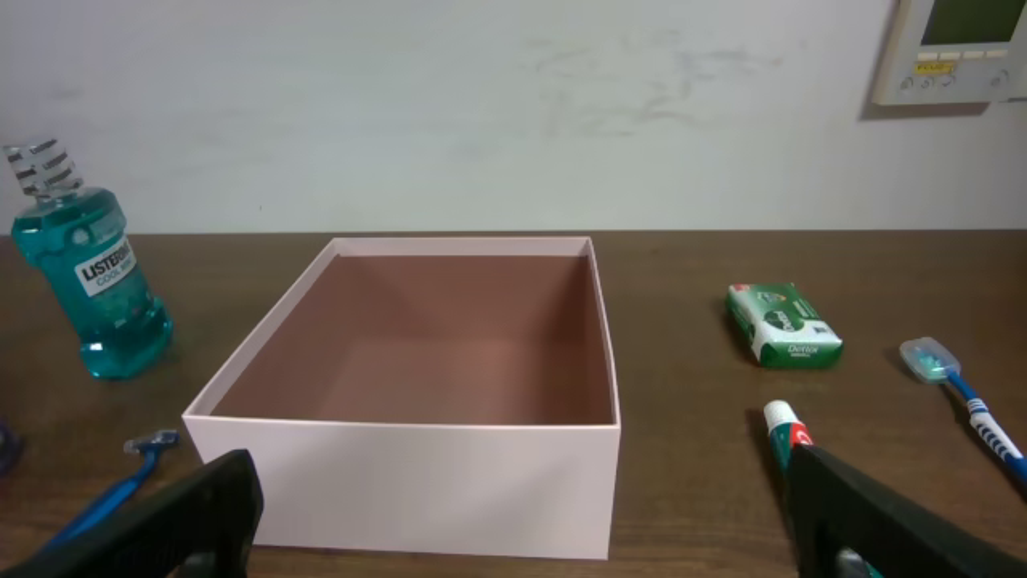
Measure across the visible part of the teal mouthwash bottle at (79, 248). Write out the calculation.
Actual size ≈ 17.5 cm
Opposite edges: (28, 146), (140, 370)
Apparent size = √((140 − 28)² + (370 − 146)²) = 250 px
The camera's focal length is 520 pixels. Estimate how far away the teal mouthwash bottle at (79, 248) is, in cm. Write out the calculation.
Distance from the camera = focal length × actual size / apparent size = 520 × 17.5 / 250 = 36.4 cm
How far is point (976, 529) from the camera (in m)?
0.269
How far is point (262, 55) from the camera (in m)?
0.558
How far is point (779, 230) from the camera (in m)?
0.615
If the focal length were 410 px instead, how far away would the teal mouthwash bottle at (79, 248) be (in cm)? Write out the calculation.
Distance from the camera = focal length × actual size / apparent size = 410 × 17.5 / 250 = 28.7 cm
